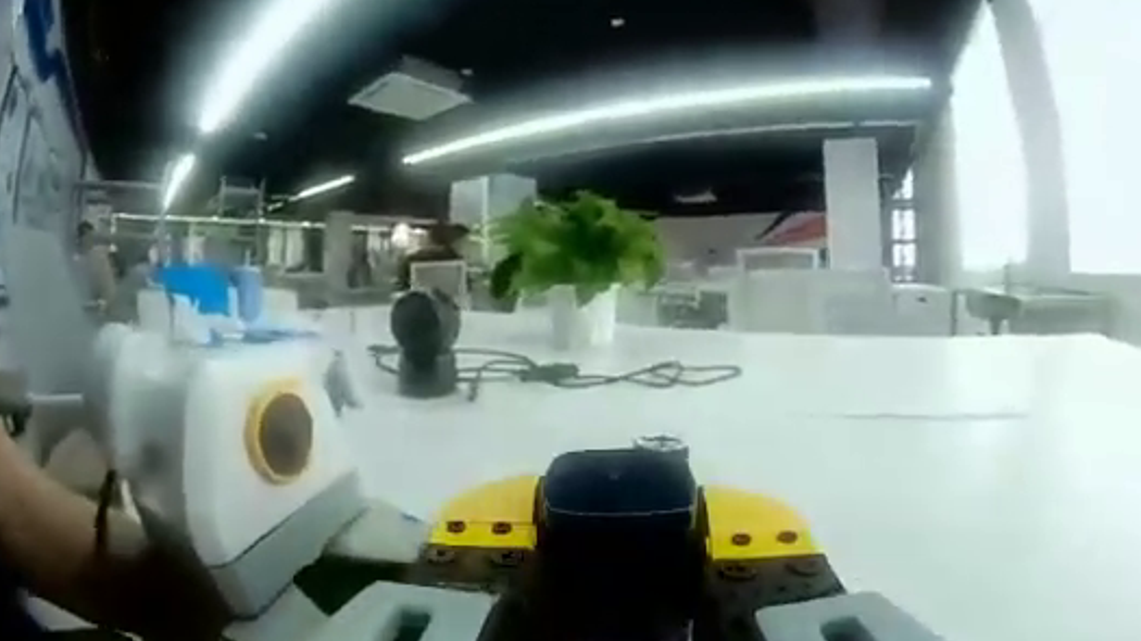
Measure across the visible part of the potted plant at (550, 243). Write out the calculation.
Actual size ≈ 26.3 cm
Edges: (513, 214), (615, 292)
Apparent size = √((615 − 513)² + (292 − 214)²) = 128 px
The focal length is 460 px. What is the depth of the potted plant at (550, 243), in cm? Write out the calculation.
Depth = focal length × actual size / apparent size = 460 × 26.3 / 128 = 94.5 cm
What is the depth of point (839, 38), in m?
2.819
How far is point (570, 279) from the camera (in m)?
0.865
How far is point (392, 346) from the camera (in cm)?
80.0
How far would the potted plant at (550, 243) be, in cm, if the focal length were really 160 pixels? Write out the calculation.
Depth = focal length × actual size / apparent size = 160 × 26.3 / 128 = 32.9 cm
